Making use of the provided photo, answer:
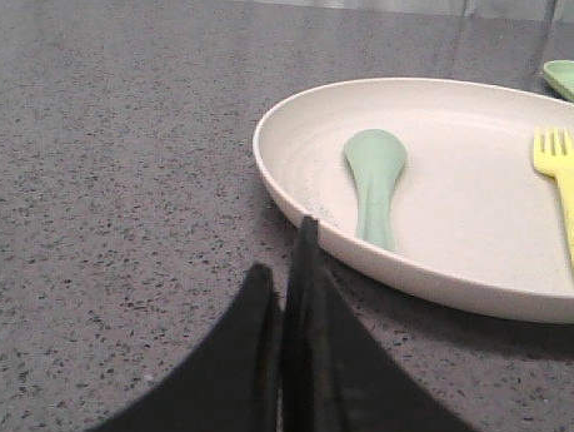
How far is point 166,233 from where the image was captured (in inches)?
10.91

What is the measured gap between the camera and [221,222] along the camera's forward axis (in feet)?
0.947

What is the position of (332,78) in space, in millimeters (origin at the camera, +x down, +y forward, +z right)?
(-112, 494, 37)

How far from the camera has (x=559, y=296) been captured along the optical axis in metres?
0.208

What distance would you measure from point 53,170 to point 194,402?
27.7 cm

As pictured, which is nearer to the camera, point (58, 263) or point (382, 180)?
point (58, 263)

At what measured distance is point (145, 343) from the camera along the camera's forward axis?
0.710 ft

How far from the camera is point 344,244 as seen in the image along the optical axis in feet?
0.777

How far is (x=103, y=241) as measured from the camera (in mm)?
269

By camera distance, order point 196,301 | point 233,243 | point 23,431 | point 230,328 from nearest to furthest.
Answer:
point 230,328
point 23,431
point 196,301
point 233,243

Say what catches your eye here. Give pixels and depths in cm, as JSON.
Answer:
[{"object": "grey-green spoon", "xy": [375, 180], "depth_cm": 30.8}, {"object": "cream plate", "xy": [494, 288], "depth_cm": 21.2}]

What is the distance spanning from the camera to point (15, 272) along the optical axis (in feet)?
0.808

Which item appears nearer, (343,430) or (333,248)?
(343,430)

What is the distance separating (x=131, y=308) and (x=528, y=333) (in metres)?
0.148

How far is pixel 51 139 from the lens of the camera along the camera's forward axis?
1.169 ft

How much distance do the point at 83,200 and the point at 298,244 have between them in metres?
0.200

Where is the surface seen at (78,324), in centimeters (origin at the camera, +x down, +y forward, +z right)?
(3.8, 22.2, -7.4)

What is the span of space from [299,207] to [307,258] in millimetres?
135
